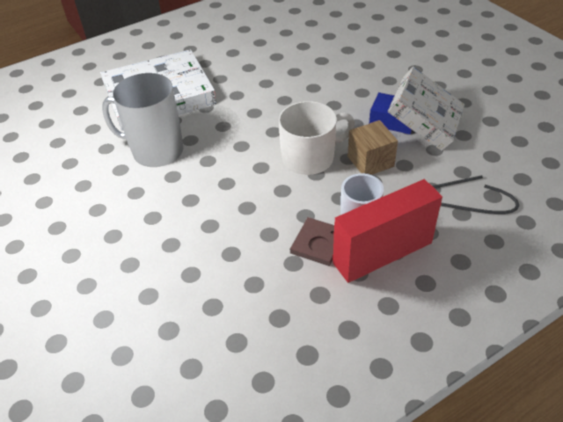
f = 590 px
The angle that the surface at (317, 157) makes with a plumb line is 2 degrees.
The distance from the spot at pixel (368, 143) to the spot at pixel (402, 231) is 0.172 m.
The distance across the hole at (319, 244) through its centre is 0.028 m.
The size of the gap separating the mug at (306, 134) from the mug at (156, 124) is 0.152 m.
